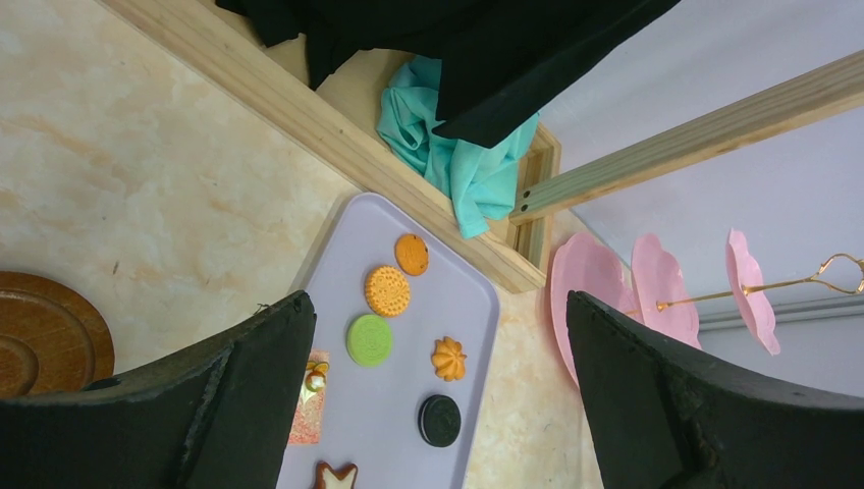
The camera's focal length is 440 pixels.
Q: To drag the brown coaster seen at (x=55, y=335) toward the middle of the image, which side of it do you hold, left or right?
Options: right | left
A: right
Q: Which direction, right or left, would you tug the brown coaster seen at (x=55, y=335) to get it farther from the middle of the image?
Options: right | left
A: left
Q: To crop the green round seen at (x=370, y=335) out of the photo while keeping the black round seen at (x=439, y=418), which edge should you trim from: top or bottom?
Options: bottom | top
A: top
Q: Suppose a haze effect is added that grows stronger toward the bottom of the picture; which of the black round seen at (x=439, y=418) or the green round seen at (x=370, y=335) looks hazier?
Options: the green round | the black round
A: the black round
